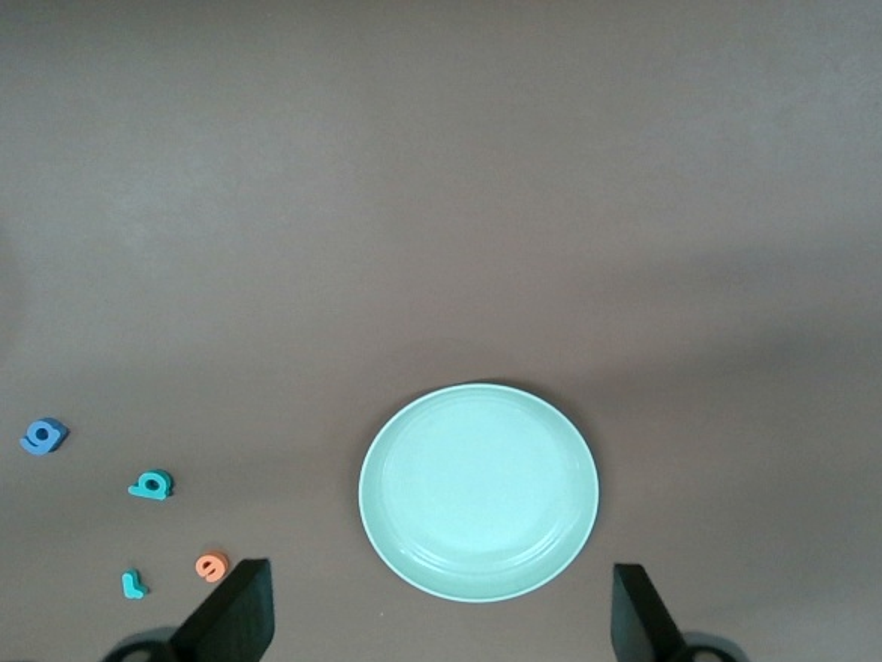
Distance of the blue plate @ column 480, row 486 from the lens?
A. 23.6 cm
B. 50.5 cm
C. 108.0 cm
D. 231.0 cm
B. 50.5 cm

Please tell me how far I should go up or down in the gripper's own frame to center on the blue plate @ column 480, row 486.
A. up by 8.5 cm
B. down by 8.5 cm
B. down by 8.5 cm

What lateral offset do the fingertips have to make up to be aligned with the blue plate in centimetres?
right by 0.9 cm

